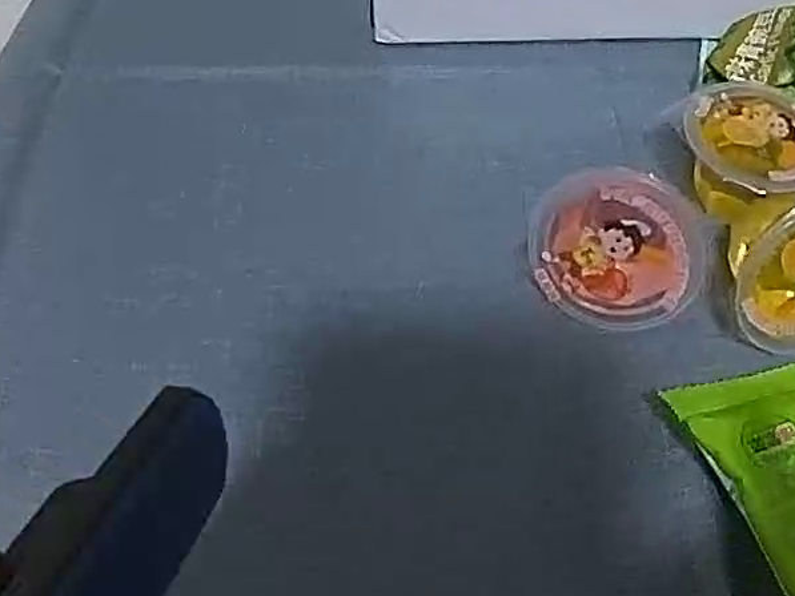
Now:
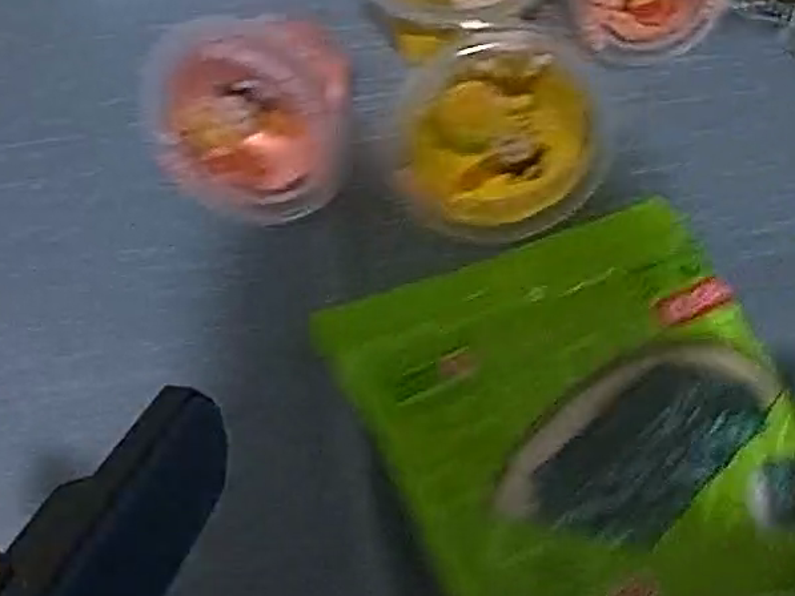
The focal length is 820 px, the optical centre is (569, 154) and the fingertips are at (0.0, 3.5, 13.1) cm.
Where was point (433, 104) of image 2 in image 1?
[777, 251]
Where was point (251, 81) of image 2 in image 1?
[636, 221]
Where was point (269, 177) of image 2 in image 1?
[627, 295]
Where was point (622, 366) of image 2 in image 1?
out of view
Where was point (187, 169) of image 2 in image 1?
[557, 282]
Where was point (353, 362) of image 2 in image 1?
[708, 427]
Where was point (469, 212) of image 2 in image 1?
[778, 330]
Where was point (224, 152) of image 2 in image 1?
[597, 272]
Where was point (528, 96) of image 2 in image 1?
out of view
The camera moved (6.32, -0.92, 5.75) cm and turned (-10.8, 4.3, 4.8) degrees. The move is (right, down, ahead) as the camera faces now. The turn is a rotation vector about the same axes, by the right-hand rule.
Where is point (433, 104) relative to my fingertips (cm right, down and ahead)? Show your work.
Same point in image 1: (777, 251)
Lens distortion: small
Without the rotation = (777, 251) rotated by (10.8, -4.3, -4.8) degrees = (713, 81)
Parallax in x = 713 - 433 = 280 px
Pixels from centre = 713 - 569 = 144 px
Depth = (focal length × move right - pixels from centre × move ahead) / parallax = (820 × 6.32 - 144 × 5.75) / 280 = (5182.4 - 828) / 280 = 4354.4 / 280 = 15.6 cm
Right of the camera = (x - centre x) × depth / focal length = (433 - 569) × 15.6 / 820 = -2.6 cm
Down from the camera = (y - centre y) × depth / focal length = (104 - 154) × 15.6 / 820 = -1.0 cm
From the fingertips = (right, down, depth) - fingertips = (-2.6, -1.0, 15.6) - (0.0, 3.5, 13.1) = (-2.6, -4.5, 2.5) cm
Is that point where the fingertips would close? no
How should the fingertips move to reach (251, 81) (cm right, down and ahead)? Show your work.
Same point in image 1: (636, 221)
Lens distortion: noticeable, but triangulation still works here
Without the rotation = (636, 221) rotated by (10.8, -4.3, -4.8) degrees = (573, 63)
Parallax in x = 573 - 251 = 322 px
Pixels from centre = 573 - 569 = 4 px
Depth = (focal length × move right - pixels from centre × move ahead) / parallax = (820 × 6.32 - 4 × 5.75) / 322 = (5182.4 - 23) / 322 = 5159.4 / 322 = 16.0 cm
Right of the camera ≈ -6.6 cm
Down from the camera ≈ -1.5 cm
From the fingertips = (right, down, depth) - fingertips = (-6.6, -1.5, 16.0) - (0.0, 3.5, 13.1) = (-6.6, -5.0, 2.9) cm
Is that point where the fingertips would close? no
